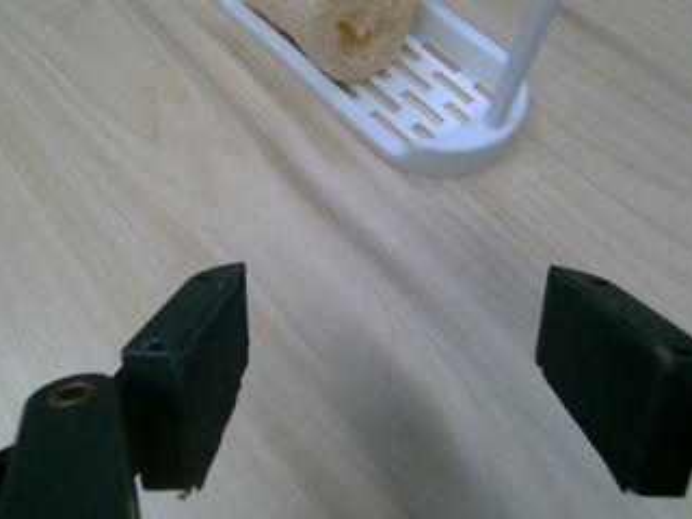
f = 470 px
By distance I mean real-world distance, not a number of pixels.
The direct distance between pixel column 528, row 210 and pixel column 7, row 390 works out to 7.4 in.
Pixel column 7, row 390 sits 5.8 in from the camera.
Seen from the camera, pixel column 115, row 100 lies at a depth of 7.8 in.
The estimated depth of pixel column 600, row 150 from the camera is 7.5 in.
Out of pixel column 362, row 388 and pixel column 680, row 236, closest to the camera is pixel column 362, row 388.
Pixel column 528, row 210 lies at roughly 7.0 in from the camera.
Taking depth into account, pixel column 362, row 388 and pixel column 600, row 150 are 5.4 in apart.
